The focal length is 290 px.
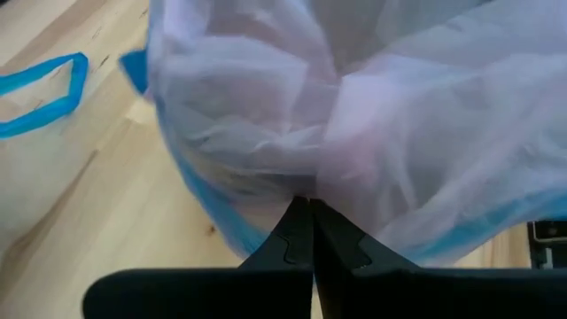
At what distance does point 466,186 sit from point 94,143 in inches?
12.76

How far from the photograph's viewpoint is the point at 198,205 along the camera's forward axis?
0.972 feet

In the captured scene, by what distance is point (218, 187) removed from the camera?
0.12 meters

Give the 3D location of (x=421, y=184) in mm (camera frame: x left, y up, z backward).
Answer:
(-55, -9, -116)

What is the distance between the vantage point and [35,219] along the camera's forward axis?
25.3 cm

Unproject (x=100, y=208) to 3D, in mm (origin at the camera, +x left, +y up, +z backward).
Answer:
(176, -44, -270)

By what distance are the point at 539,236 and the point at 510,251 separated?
46mm

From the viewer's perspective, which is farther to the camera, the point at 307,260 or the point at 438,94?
the point at 438,94

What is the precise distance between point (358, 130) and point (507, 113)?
0.06m

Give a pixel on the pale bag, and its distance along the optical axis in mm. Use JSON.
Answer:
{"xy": [305, 181], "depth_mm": 111}

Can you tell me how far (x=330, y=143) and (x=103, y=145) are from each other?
11.02 inches

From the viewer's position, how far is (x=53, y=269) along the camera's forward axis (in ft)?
0.80

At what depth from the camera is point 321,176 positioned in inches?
4.27

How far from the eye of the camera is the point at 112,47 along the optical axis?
0.34 metres

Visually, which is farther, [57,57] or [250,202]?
[57,57]

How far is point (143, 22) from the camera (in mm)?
369

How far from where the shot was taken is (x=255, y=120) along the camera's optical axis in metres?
0.11

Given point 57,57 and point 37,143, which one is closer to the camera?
point 37,143
